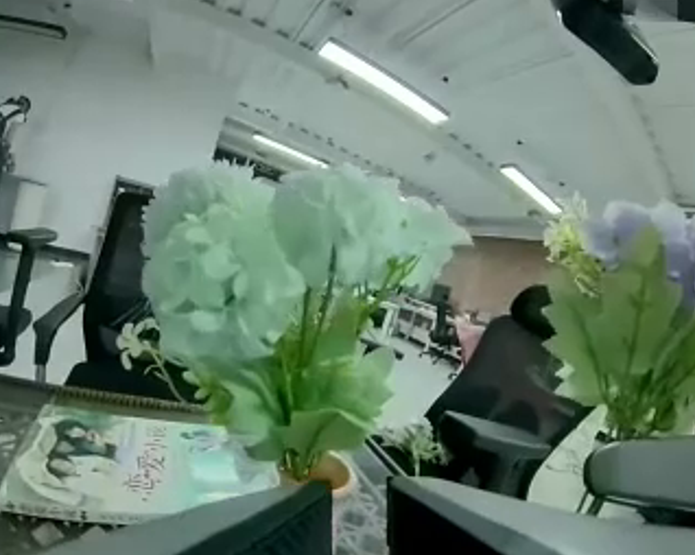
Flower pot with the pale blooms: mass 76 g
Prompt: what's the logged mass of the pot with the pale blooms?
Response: 76 g

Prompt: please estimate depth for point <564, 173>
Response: ~3.2 m

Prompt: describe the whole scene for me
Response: It's an office seen at a tilt, with gripper jaws at the bottom edge. A pot of pale green-blue flowers stands in front with a book lying to its left, and more flowers with purple blooms are on the right. Black office chairs, desks and long ceiling lights are behind them.

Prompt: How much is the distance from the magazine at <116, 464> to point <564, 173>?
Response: ~4.2 m

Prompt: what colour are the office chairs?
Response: black

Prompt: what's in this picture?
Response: Artificial-looking flowers in pots and a book with Chinese writing on its cover, in an office with black chairs.

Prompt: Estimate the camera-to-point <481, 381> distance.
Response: ~1.0 m

